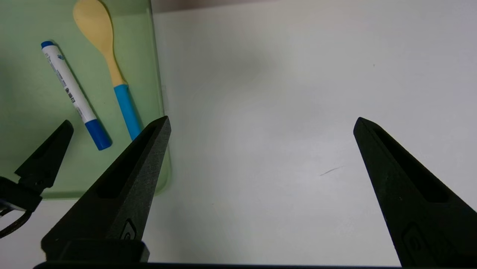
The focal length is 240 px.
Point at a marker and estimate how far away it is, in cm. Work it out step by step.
Pixel: (70, 93)
Endpoints: (46, 41), (106, 148)
Span in the image = sqrt((106 - 46)**2 + (148 - 41)**2) = 123 px
Real span ~ 14.6 cm
Distance from the camera = focal length * real span / span in the image = 240 * 14.6 / 123 = 28.5 cm
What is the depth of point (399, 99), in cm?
27.8
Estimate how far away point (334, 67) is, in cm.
27.9
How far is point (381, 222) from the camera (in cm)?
30.2
